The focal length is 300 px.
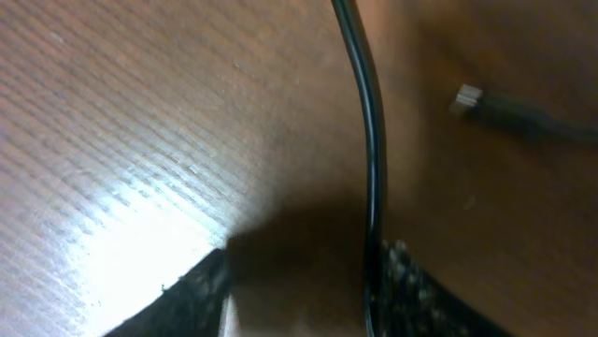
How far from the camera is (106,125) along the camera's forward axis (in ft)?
0.315

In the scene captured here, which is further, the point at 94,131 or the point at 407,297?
the point at 94,131

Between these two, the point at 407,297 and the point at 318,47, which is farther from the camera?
the point at 318,47

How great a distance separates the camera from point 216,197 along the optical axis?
9.8 cm

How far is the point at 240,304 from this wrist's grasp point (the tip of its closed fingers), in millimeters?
21

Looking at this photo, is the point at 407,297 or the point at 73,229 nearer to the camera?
the point at 407,297

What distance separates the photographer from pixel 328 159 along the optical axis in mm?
98

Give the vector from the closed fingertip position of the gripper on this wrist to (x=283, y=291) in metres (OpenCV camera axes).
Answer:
(-0.004, 0.006, 0.005)

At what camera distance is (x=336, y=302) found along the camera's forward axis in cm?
10.0

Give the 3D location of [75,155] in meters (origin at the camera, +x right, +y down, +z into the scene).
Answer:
(-0.071, -0.004, 0.096)

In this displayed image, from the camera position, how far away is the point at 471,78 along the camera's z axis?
9.7 cm

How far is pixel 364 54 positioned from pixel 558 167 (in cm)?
7.4

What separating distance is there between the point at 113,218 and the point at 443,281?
0.110m

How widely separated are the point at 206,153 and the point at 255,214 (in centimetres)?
2.5

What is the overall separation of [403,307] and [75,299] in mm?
102

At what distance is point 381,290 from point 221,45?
0.090 metres

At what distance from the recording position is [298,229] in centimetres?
9.9

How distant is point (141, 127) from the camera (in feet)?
0.316

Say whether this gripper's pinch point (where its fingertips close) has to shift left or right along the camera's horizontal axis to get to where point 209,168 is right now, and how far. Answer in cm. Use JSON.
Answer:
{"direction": "left", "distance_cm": 2.8}

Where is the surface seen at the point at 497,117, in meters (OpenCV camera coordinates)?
(0.066, -0.016, 0.098)

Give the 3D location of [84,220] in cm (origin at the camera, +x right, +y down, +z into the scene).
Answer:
(-6.9, 1.7, 9.7)

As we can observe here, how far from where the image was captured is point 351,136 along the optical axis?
98 mm

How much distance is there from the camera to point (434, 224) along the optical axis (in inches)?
3.90
